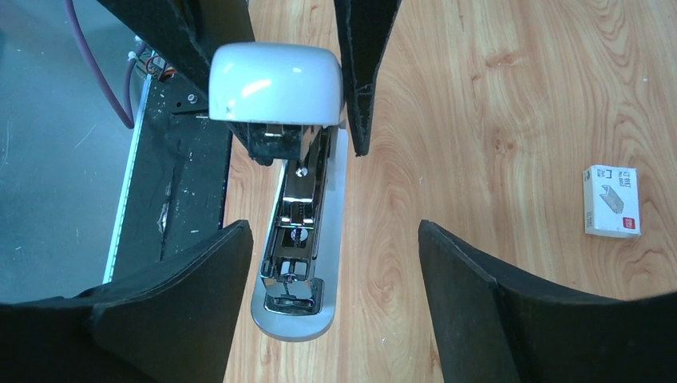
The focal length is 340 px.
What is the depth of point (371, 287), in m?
0.300
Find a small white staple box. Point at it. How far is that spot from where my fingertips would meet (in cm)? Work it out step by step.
Where the fingertips would meet: pixel (321, 231), depth ≈ 14.9 cm
Small white staple box: pixel (610, 181), depth ≈ 26.6 cm
Ahead = object depth - fingertip depth = 26.6 - 14.9 = 11.7 cm
Right of the fingertips ≈ 22.2 cm
Down from the fingertips ≈ -2.4 cm
Distance = sqrt(ahead^2 + right^2 + down^2) = sqrt(11.7^2 + 22.2^2 + (-2.4)^2) = 25.2 cm
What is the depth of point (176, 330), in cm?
8.1
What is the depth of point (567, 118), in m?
0.304
